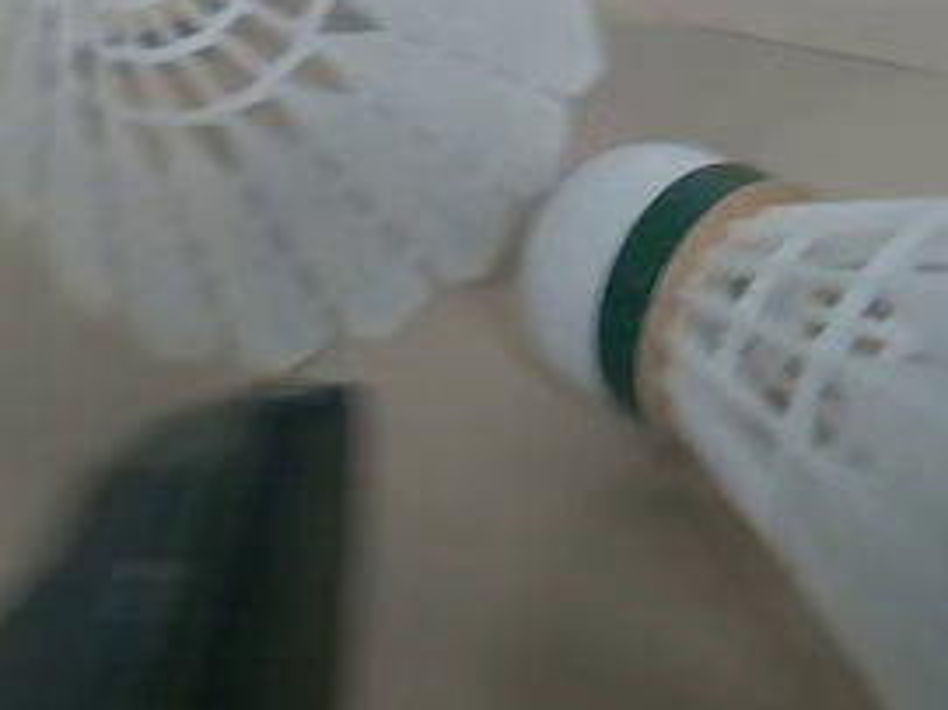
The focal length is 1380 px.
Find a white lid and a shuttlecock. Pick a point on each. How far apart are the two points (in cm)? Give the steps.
White lid: at (596, 208), depth ≈ 13.6 cm
Shuttlecock: at (292, 40), depth ≈ 14.8 cm
Gap in the image plane ≈ 3.8 cm
Depth gap = 14.8 − 13.6 = 1.2 cm
Straight-line distance = √(gap in the image plane² + depth gap²) = √(3.8² + 1.2²) = 4.0 cm
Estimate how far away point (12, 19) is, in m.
0.150
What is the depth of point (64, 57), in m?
0.143
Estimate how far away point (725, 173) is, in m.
0.135
